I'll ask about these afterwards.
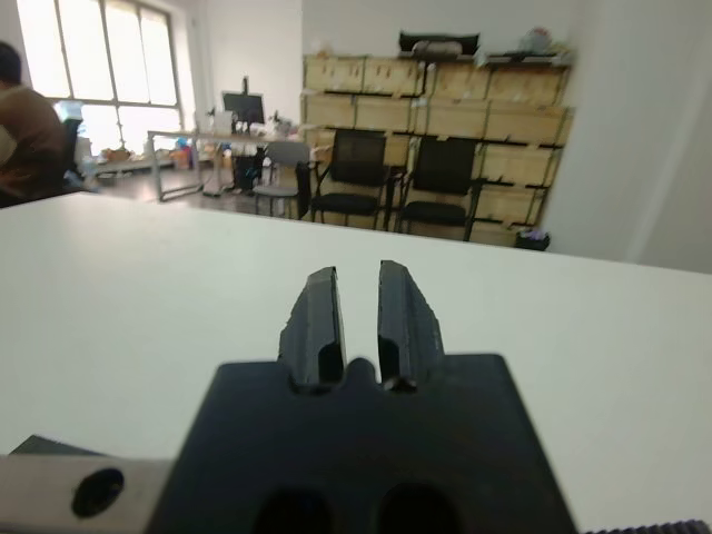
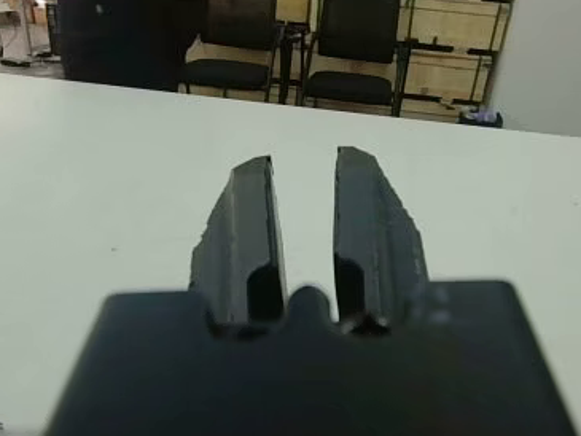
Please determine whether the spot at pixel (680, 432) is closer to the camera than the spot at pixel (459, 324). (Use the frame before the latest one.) Yes.
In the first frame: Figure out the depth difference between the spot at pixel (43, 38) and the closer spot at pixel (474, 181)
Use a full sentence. Along the optical axis, the spot at pixel (43, 38) lies beyond the spot at pixel (474, 181) by 0.60 meters.
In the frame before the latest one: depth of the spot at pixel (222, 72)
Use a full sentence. Judging by eye, the spot at pixel (222, 72) is 3.77 meters from the camera.
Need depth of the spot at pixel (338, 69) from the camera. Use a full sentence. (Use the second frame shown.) The camera is separated from the spot at pixel (338, 69) by 2.47 meters.
